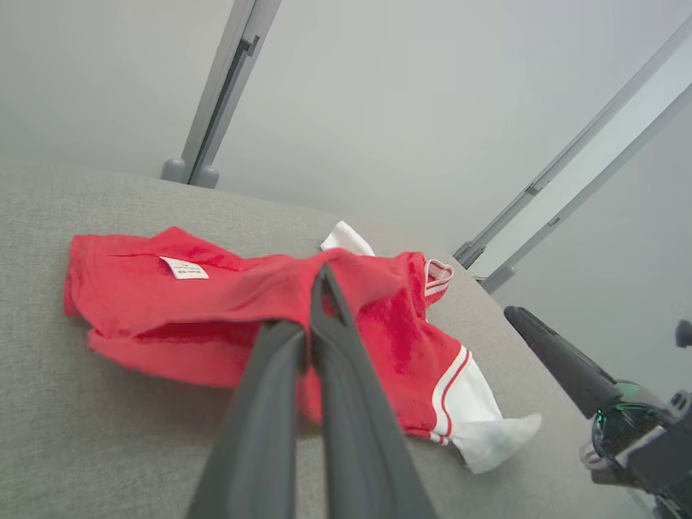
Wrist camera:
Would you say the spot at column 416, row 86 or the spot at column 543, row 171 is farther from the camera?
It's the spot at column 543, row 171.
